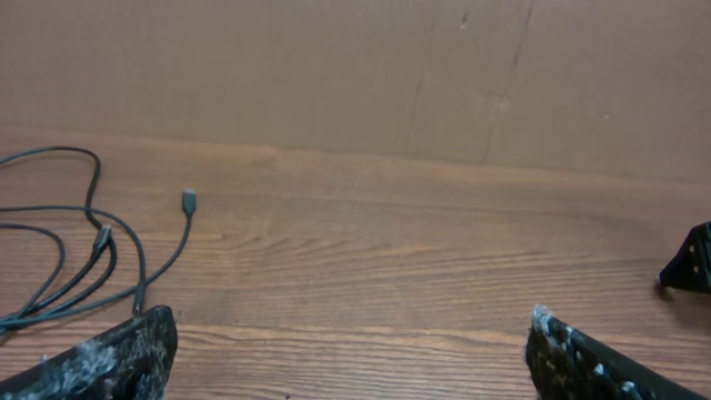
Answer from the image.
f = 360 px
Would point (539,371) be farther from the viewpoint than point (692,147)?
No.

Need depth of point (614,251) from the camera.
Depth: 448 mm.

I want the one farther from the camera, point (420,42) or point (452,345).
Point (420,42).

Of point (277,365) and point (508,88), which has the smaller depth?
Point (277,365) sits closer.

